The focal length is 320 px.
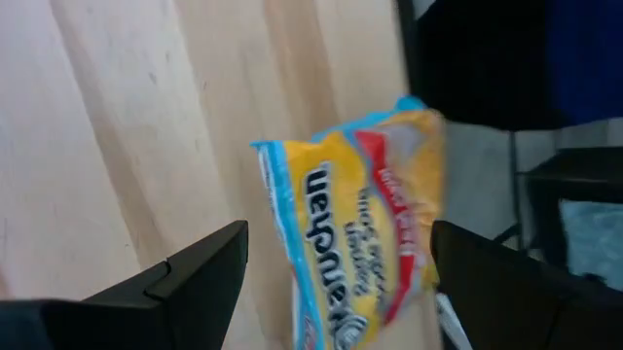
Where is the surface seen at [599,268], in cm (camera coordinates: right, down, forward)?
(165.0, 52.7, 180.9)

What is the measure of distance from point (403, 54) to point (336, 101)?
6.6 cm

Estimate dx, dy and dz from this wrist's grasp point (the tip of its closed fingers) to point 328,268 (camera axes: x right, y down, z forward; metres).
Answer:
(-0.004, 0.021, 0.031)

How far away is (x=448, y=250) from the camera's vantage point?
0.095 meters

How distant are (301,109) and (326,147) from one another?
0.052 metres

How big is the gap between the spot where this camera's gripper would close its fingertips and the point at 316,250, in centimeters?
3.1

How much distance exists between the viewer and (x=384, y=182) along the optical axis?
0.153 metres

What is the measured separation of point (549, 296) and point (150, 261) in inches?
5.85

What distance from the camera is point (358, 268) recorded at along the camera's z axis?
0.487 feet

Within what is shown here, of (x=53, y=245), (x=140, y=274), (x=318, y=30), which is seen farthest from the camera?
(x=318, y=30)

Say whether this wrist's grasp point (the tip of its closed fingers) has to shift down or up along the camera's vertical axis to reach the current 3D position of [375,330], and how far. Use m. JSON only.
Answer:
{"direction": "down", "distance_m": 0.060}

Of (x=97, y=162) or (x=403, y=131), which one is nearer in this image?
(x=97, y=162)

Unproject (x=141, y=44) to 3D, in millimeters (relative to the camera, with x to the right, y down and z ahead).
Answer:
(-76, -59, 137)

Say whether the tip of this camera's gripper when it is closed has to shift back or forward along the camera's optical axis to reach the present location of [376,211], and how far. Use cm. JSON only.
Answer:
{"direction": "forward", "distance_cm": 4.2}

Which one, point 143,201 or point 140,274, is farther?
point 143,201

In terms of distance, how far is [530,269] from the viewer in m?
0.069

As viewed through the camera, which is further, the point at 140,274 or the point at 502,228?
the point at 502,228

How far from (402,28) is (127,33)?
0.542 feet

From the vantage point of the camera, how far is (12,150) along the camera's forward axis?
11.8cm

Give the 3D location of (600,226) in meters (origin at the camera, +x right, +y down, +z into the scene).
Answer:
(1.540, 0.259, 1.682)

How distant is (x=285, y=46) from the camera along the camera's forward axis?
0.562 feet

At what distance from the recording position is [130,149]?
0.138 m

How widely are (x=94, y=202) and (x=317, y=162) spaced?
9.6 centimetres

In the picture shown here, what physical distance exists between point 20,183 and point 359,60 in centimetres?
17.8

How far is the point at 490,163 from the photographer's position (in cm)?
175.2

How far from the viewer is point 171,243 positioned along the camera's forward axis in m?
0.149

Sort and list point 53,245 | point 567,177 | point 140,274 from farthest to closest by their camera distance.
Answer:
point 567,177 > point 53,245 > point 140,274
